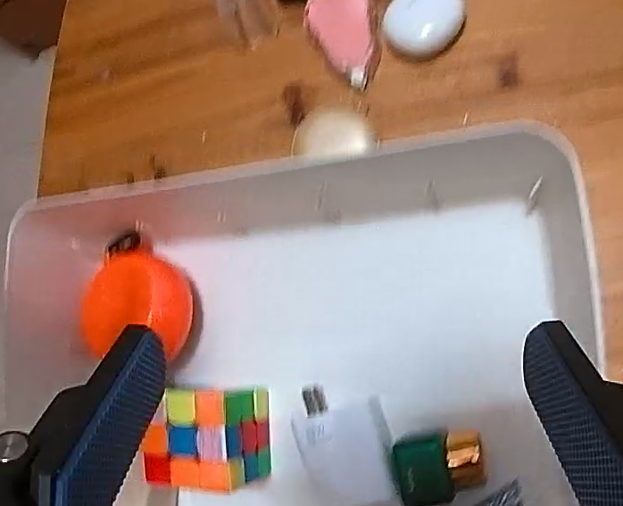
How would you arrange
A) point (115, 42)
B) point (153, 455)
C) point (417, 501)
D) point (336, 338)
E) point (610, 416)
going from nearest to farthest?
point (610, 416) < point (417, 501) < point (153, 455) < point (336, 338) < point (115, 42)

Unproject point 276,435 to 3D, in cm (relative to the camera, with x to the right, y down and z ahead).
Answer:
(-2.2, 10.9, 31.4)

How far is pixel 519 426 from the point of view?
269mm

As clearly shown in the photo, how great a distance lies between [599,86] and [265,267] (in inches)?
9.02

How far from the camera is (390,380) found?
29.8 cm

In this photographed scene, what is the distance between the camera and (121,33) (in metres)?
0.415

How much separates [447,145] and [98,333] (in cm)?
22.8

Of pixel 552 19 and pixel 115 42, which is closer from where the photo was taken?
pixel 552 19

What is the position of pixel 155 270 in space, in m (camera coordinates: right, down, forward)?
(-0.091, 0.012, 0.315)

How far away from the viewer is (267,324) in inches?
12.86

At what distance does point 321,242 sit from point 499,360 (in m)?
0.122

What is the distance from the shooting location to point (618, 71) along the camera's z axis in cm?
28.0

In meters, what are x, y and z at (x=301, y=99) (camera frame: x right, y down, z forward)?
(-0.007, -0.099, 0.346)

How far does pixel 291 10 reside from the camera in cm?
36.2

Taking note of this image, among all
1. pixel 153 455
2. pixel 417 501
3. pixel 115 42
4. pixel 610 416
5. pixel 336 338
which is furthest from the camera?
pixel 115 42

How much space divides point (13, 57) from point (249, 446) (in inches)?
64.84

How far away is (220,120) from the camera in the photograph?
36.5 centimetres

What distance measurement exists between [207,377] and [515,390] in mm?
182

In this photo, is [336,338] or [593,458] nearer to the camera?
[593,458]

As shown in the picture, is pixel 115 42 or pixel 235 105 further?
pixel 115 42

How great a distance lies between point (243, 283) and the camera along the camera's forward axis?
13.23 inches

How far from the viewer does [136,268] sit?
1.040 ft

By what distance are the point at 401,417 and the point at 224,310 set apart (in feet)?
0.408
